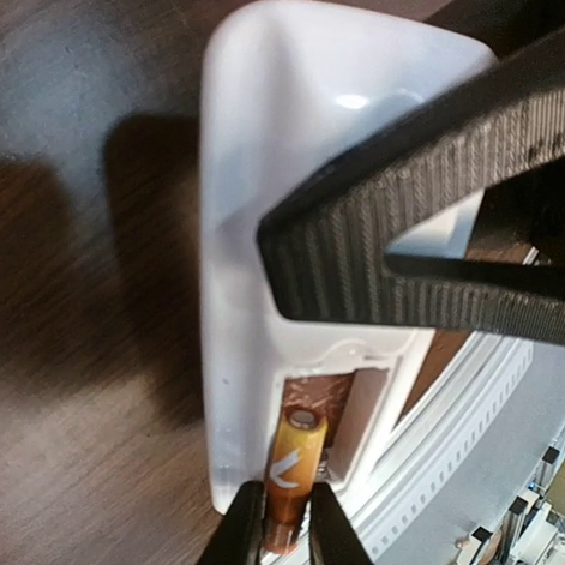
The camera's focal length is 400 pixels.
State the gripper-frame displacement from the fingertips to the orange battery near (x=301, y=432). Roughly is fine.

right 0cm / up 3cm / back 0cm

